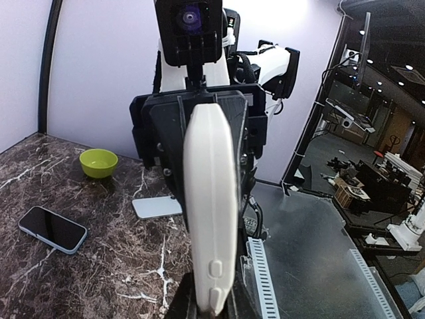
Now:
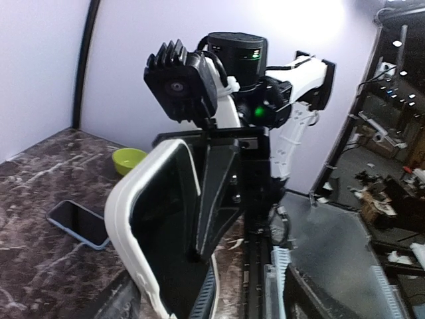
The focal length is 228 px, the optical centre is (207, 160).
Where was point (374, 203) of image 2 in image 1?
[348, 188]
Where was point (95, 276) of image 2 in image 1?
[70, 281]
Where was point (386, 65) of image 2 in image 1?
[350, 52]
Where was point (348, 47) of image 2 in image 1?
[313, 36]
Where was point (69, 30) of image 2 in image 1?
[31, 32]
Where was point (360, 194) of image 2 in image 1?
[333, 180]
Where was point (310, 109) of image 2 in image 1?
[274, 98]
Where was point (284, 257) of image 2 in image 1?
[259, 247]
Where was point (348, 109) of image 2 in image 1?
[314, 97]
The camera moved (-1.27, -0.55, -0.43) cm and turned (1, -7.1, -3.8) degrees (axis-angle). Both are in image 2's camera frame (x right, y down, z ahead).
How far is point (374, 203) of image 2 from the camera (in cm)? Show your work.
In image 1: (348, 188)
Lens distortion: too large to triangulate
Depth ≈ 251.2 cm
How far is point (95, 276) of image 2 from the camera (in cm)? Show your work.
In image 1: (70, 281)
Lens distortion: too large to triangulate
Depth ≈ 33.8 cm
